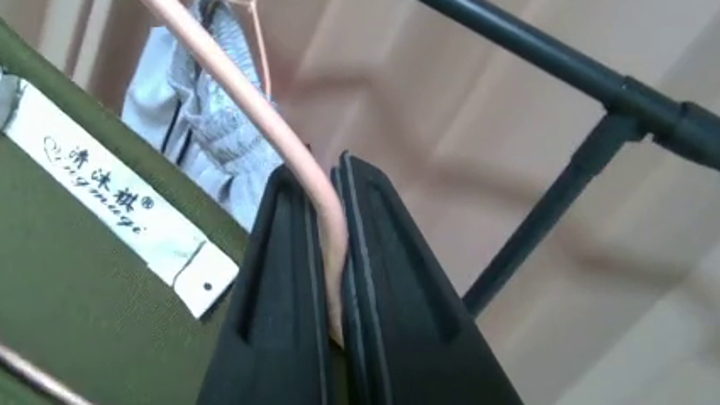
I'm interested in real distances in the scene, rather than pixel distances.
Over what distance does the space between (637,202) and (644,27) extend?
180mm

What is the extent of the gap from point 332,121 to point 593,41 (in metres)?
0.286

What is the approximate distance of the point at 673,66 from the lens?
0.557 m

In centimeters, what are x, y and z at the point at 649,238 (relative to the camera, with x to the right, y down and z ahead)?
(30.9, 3.8, 64.2)

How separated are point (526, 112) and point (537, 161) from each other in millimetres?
55

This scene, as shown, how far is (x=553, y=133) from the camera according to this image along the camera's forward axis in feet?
1.991

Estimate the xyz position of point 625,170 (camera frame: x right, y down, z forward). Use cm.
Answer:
(27.0, -3.3, 60.8)

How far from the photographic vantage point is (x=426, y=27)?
607mm

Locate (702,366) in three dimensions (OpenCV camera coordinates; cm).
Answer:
(39.5, 19.2, 70.3)

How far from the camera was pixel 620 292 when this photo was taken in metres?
0.676

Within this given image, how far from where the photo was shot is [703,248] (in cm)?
63.8

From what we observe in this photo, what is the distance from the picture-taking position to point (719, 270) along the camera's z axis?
2.119 feet

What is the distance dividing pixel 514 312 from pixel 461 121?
0.249 metres

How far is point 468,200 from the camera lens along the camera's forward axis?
661 mm

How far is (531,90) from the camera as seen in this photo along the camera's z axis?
59.8cm

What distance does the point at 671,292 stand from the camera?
667 mm

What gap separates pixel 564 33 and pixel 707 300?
0.343 metres
